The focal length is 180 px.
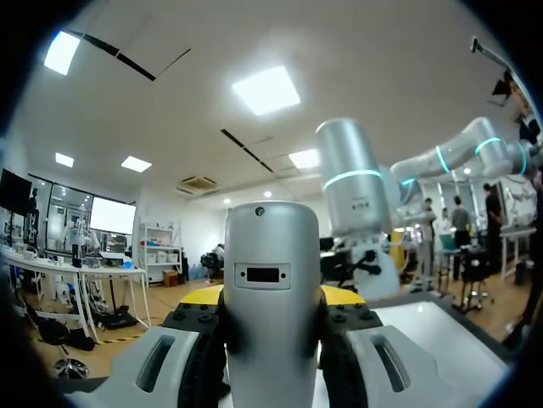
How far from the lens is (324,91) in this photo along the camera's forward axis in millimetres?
1721

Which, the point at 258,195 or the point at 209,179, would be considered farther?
the point at 258,195

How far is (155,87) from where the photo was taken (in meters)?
1.306

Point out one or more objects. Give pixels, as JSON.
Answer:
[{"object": "probe", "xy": [271, 281]}]

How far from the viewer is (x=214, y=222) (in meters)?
5.775

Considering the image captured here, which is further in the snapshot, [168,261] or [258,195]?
[258,195]

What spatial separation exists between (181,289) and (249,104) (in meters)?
3.919

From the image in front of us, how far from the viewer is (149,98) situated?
1.417 m

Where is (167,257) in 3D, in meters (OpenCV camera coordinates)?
(-2.852, 1.253, 4.012)

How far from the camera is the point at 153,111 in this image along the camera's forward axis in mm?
1660

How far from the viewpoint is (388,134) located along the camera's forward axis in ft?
7.915

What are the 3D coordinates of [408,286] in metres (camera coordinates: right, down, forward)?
(1.727, 0.983, 1.714)

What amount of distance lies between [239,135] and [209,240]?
3.953 metres

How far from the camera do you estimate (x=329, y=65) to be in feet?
4.393

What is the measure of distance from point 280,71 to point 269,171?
257.0 centimetres

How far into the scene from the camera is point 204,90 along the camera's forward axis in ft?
5.165

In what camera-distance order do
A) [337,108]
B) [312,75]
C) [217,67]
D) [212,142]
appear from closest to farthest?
[217,67] → [312,75] → [337,108] → [212,142]

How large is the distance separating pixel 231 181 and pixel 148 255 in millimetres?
2803
